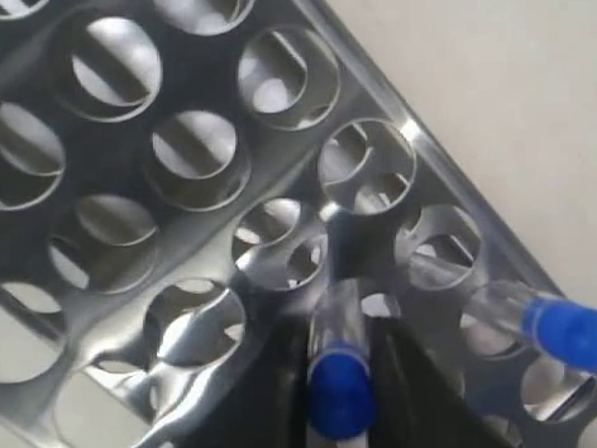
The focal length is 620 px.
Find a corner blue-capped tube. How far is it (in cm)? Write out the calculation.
Position in the image: (571, 332)
Endpoints: (534, 345), (558, 298)
Apparent span = sqrt((558 - 534)^2 + (345 - 298)^2) = 53 px
True span: about 1.1 cm
Depth = focal length * true span / apparent span = 620 * 1.1 / 53 = 12.9 cm
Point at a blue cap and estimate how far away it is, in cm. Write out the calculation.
Position in the image: (340, 394)
Endpoints: (341, 352), (341, 438)
Apparent span = 438 - 352 = 86 px
True span: about 1.4 cm
Depth = focal length * true span / apparent span = 620 * 1.4 / 86 = 10.1 cm
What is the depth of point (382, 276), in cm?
14.6
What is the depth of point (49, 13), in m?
0.12
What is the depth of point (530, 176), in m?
0.25
